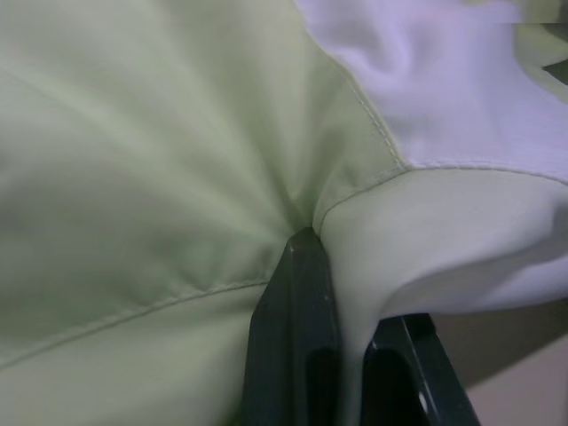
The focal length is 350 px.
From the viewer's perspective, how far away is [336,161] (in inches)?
3.37

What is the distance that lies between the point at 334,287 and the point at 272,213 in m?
0.031

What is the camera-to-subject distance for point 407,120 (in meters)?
0.086

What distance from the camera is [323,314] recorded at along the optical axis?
2.48 inches

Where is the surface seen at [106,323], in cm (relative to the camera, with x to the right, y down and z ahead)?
(-3.8, 2.3, 7.4)

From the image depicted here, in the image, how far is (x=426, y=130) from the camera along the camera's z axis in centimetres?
8.5

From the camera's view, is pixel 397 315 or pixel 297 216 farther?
pixel 297 216

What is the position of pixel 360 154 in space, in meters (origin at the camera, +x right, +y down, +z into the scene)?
(0.018, -0.014, 0.082)

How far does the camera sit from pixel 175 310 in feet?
0.254

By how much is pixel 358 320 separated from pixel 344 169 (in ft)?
0.117

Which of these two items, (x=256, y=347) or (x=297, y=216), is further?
(x=297, y=216)

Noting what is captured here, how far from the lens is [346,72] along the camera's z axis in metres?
0.094

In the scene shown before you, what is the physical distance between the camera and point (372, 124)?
0.277ft

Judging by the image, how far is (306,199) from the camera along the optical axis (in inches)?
3.60

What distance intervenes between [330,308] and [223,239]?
34mm

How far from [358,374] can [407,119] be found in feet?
0.197

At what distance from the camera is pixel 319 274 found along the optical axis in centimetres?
6.9

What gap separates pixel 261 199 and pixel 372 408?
0.055m

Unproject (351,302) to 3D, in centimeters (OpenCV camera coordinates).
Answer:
(1.3, 1.6, 6.6)
